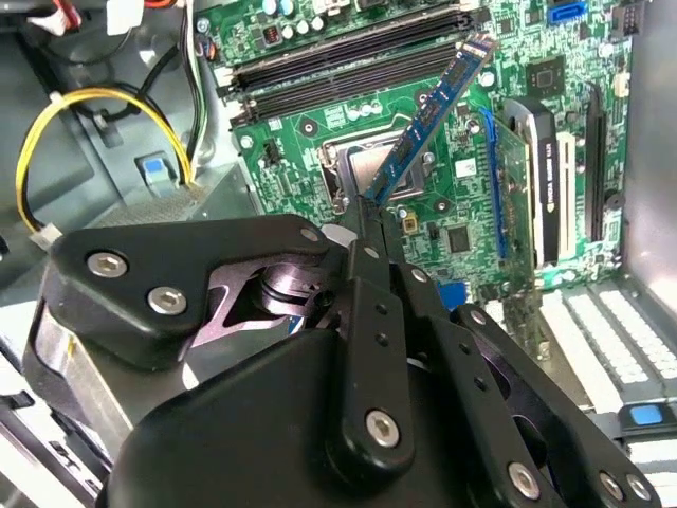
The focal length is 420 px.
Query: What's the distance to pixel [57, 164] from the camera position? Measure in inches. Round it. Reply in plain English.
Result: It's 10 inches away.
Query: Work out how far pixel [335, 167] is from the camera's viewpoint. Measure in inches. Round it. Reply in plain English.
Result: 11 inches or so.
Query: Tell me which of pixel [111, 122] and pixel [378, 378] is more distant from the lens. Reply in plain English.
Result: Pixel [111, 122].
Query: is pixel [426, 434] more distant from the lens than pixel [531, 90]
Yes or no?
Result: no
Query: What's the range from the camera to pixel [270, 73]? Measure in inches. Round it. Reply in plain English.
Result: Roughly 10 inches from the viewpoint.
